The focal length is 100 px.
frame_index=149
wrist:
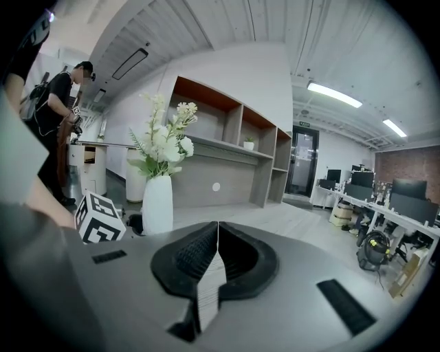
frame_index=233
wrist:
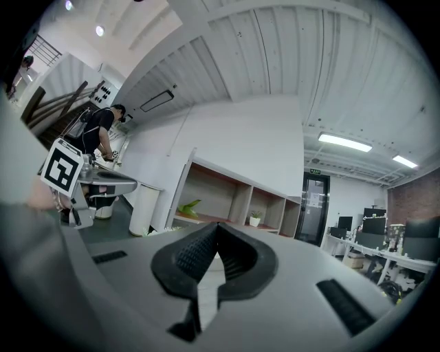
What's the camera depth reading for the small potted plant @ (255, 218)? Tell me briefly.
About 53.5 cm from the camera.

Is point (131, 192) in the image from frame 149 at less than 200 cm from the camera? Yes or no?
yes

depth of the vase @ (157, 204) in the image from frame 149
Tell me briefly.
Looks like 19.8 cm.

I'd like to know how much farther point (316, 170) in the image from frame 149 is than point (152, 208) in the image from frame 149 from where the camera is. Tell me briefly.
244.4 cm farther.

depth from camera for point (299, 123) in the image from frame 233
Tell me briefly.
About 100.2 cm from the camera.

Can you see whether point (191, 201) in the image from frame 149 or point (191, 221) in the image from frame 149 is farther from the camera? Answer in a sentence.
My answer is point (191, 201) in the image from frame 149.

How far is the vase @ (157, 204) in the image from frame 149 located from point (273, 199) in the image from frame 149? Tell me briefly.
Just about 88.1 cm.

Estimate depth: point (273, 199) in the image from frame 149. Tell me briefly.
Somewhere near 82.9 cm.

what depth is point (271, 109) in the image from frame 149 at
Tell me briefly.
Depth: 85.6 cm.

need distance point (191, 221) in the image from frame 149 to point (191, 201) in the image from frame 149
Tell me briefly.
Approximately 14.1 cm.

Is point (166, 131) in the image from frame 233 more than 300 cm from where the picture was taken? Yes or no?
no

